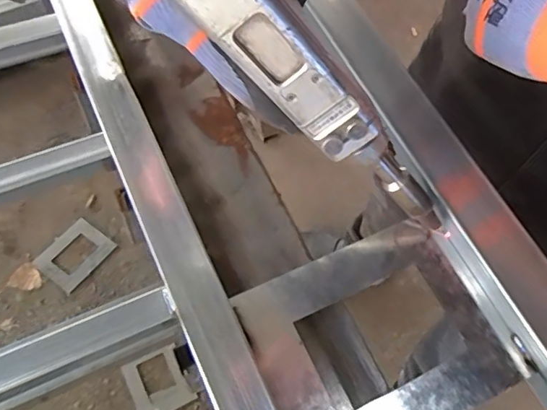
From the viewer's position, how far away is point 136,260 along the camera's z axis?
3.853 feet

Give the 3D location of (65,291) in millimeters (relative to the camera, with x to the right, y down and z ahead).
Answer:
(-461, 192, 1163)

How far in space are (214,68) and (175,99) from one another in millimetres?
210

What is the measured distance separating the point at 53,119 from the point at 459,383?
1191 mm

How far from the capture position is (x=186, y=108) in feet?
1.482

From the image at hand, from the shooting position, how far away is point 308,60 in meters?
0.233

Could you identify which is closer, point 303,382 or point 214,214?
point 303,382

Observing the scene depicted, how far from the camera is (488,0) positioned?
0.289 metres

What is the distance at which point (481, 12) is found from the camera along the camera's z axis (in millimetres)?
298

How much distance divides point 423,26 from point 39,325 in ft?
4.312

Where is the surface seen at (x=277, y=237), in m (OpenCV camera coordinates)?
(0.003, 0.026, 0.401)

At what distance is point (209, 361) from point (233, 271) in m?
0.100

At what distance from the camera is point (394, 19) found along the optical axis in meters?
1.583

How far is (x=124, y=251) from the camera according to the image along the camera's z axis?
47.38 inches

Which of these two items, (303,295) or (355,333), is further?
(355,333)

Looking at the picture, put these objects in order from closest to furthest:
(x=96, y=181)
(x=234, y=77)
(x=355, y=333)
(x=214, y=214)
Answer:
(x=234, y=77)
(x=355, y=333)
(x=214, y=214)
(x=96, y=181)

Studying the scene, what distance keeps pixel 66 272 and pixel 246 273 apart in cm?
92.1

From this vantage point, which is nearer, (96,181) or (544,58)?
(544,58)

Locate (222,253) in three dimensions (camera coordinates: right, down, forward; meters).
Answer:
(-0.038, 0.036, 0.387)

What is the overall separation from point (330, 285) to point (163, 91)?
240 mm

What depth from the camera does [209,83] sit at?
1.518ft

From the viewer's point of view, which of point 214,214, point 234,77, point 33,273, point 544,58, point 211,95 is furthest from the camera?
point 33,273

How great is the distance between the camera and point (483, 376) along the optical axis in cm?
30.0
